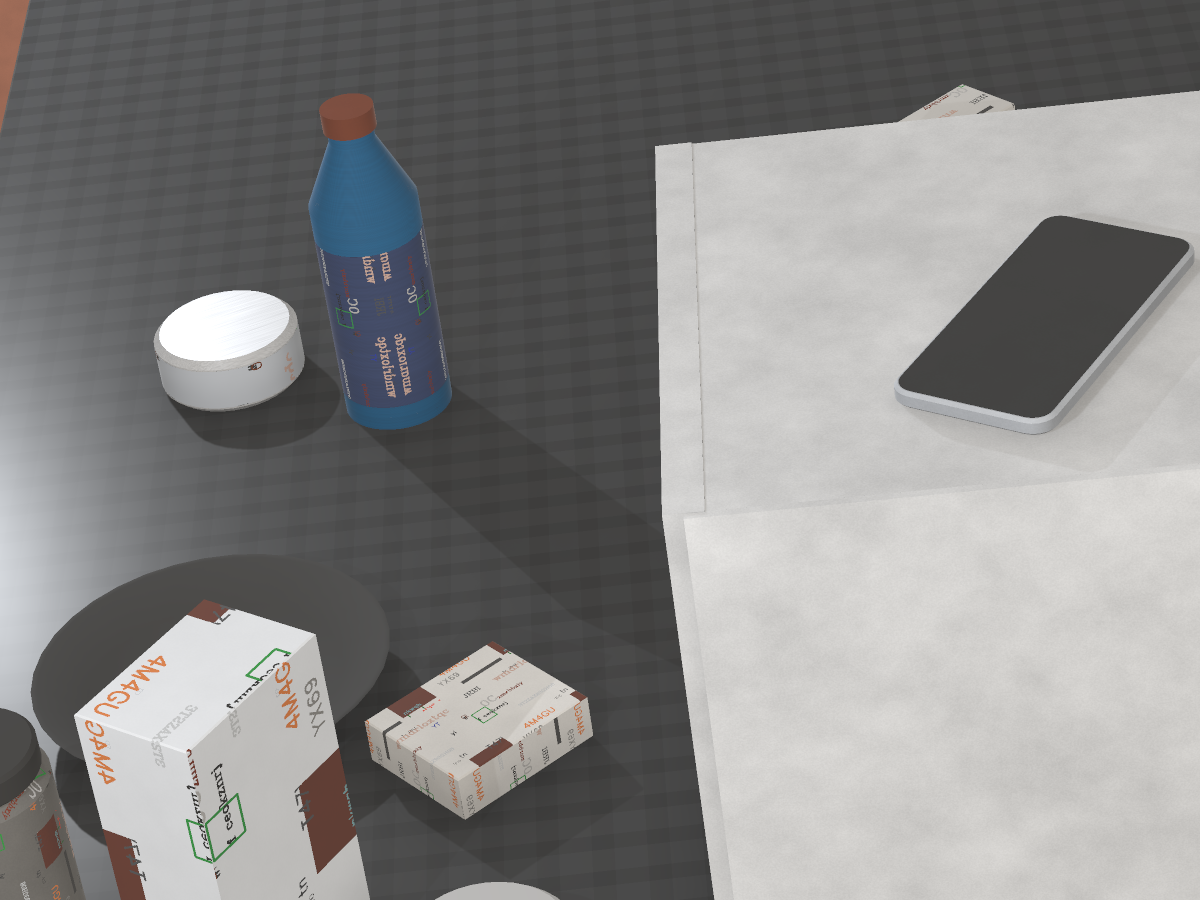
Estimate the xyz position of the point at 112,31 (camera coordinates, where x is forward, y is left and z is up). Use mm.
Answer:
(2559, 340, 292)

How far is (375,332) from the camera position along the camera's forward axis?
2.056 meters

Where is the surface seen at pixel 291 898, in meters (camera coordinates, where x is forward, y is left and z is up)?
(1.650, 0.139, -0.202)

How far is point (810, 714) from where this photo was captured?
1.523 meters

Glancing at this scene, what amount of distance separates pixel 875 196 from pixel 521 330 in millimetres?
535

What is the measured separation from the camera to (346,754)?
6.066 ft

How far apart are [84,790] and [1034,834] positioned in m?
0.532

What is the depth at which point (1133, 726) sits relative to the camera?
60.07 inches

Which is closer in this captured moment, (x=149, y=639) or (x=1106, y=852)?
(x=1106, y=852)

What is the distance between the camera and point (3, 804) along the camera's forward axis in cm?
163.5

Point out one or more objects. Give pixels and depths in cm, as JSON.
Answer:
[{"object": "box", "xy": [479, 729], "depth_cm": 181.0}, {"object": "phone", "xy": [1045, 324], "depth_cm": 153.9}]

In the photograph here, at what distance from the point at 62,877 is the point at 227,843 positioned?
0.115 m

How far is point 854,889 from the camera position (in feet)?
5.170

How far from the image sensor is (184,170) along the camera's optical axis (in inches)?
93.66

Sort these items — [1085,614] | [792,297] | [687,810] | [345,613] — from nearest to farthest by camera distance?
[1085,614]
[792,297]
[687,810]
[345,613]

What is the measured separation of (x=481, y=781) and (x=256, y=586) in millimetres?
224

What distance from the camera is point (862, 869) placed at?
1570 mm

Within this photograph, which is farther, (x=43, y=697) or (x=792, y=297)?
(x=43, y=697)
